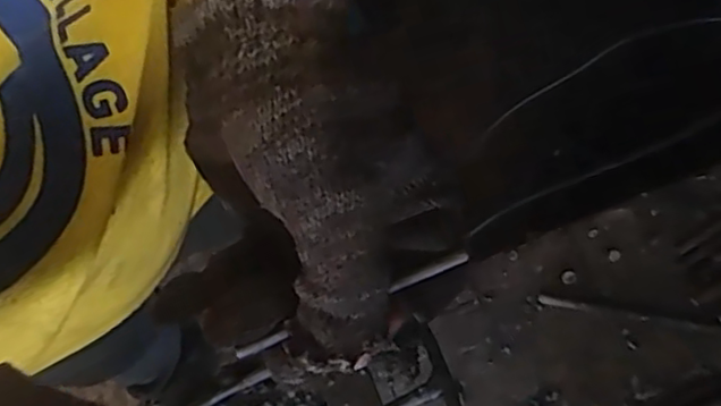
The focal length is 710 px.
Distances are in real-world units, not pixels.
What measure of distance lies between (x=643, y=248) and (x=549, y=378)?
0.073 meters

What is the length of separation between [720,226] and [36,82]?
28.7cm

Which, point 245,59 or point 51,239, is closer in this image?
point 245,59

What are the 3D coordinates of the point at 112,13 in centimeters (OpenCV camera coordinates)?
(-8.3, -6.4, 24.3)

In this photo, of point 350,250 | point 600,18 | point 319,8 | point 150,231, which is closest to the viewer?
point 350,250

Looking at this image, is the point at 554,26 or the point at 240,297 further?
the point at 554,26

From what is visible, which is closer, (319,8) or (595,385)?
(319,8)

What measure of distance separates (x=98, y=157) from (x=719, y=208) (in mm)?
267

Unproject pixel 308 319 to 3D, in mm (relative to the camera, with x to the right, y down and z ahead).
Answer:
(-16, 37, 233)

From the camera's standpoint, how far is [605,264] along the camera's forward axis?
0.317 meters

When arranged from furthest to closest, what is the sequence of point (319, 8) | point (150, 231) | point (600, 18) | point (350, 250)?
point (600, 18) > point (150, 231) > point (319, 8) > point (350, 250)

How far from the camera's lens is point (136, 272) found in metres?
0.318

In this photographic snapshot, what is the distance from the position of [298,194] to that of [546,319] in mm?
149

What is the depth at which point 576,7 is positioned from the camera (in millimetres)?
1120

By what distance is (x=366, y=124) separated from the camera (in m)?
0.235

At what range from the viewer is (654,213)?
322mm

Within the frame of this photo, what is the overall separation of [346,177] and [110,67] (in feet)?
0.310

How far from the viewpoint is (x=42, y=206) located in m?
0.253

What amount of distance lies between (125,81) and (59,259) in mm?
71

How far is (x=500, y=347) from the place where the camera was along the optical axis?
1.039 ft

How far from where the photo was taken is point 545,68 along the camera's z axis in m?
1.233

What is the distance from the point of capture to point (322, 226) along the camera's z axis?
0.731ft

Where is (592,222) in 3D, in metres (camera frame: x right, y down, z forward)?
(0.108, 0.009, 0.324)
